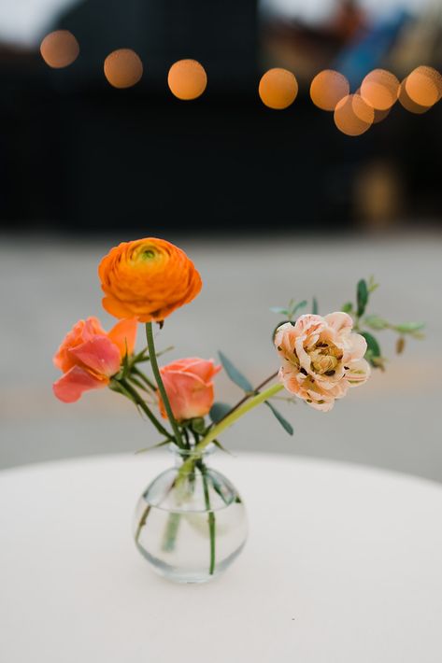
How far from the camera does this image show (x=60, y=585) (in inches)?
24.1

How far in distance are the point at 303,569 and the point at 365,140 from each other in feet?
18.9

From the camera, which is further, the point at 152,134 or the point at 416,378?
the point at 152,134

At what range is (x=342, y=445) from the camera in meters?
2.00

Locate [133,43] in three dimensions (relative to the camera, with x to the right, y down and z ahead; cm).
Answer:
(-52, -171, 484)

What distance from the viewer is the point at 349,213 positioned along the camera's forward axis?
241 inches

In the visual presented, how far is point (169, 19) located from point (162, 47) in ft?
0.55

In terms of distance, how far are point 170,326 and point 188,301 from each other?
255 centimetres

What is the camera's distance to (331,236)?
5.59m

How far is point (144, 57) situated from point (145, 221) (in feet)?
3.31

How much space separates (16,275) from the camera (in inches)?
163

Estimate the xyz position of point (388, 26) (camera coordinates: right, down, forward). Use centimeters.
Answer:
(114, -209, 559)

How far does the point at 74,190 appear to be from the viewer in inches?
203

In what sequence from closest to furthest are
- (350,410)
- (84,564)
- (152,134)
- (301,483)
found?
(84,564) → (301,483) → (350,410) → (152,134)

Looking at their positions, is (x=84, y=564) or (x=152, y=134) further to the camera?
(x=152, y=134)

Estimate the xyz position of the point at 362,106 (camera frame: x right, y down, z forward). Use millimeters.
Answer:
(1002, -1596, 5809)

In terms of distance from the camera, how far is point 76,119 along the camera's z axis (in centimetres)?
504

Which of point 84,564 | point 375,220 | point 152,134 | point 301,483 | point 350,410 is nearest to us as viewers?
point 84,564

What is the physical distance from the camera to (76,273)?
4.16 meters

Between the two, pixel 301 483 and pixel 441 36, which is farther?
pixel 441 36

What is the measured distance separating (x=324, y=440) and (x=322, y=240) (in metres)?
3.54

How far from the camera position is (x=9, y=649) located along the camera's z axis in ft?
1.74

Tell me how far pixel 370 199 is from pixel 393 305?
286cm
